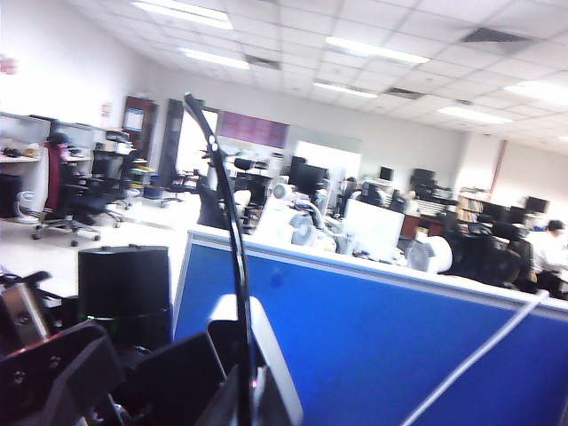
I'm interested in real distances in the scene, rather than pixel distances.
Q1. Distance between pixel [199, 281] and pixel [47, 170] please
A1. approx. 398 cm

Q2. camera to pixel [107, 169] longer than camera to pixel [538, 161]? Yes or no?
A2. no

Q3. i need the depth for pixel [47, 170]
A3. approx. 385 cm

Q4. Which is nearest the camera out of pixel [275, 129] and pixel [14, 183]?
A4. pixel [14, 183]

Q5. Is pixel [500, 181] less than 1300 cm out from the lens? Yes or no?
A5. yes

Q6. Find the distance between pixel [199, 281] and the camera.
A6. approx. 55 cm

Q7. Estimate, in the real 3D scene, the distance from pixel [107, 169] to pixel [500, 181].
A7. approx. 528 cm

